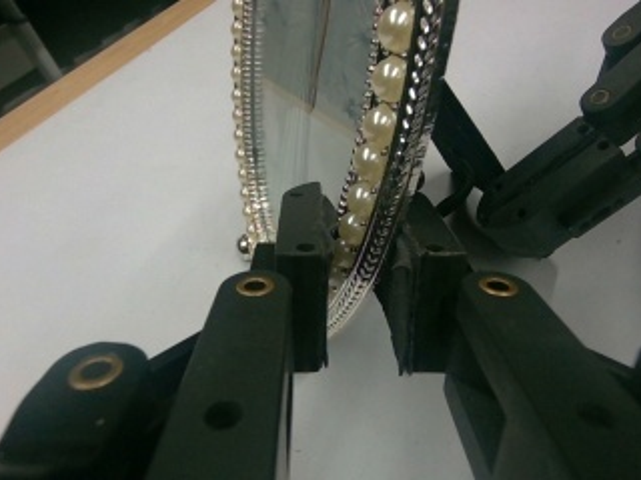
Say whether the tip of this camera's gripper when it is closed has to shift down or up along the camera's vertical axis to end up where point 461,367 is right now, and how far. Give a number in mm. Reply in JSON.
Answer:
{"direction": "down", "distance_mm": 29}

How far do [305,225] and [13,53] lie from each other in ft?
6.550

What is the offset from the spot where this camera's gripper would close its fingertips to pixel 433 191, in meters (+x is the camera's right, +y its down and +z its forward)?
(0.049, -0.019, 0.102)

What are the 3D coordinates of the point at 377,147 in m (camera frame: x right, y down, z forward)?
(0.011, -0.018, 0.086)

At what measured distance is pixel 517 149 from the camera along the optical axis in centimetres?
22.1

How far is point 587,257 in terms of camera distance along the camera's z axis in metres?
0.172

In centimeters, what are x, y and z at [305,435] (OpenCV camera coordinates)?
(-0.5, 6.4, 14.3)

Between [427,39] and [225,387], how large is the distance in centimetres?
6.6

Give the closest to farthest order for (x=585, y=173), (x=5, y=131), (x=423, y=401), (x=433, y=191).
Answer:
(x=585, y=173) < (x=423, y=401) < (x=433, y=191) < (x=5, y=131)

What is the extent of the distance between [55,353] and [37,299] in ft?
0.122

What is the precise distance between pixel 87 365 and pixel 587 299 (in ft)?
0.540

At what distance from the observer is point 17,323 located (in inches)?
7.69

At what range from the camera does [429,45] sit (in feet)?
0.253

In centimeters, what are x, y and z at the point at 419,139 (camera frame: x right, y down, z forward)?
(1.9, -2.0, 8.5)

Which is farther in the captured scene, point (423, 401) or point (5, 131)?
point (5, 131)

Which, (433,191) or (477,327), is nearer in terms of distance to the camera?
(477,327)

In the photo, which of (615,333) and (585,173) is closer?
(585,173)

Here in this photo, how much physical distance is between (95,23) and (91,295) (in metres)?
1.951

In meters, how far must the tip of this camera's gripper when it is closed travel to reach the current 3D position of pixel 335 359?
0.071

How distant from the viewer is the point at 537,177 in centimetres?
12.8

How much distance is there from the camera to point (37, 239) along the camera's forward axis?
0.233m

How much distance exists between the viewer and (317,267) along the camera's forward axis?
0.084 meters

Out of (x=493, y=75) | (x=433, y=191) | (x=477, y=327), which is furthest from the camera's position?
(x=493, y=75)

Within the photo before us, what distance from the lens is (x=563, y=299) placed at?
0.529ft

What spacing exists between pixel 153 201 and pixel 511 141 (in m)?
0.194

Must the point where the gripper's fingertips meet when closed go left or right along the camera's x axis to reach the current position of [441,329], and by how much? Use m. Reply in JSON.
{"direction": "right", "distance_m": 0.019}

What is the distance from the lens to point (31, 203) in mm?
256
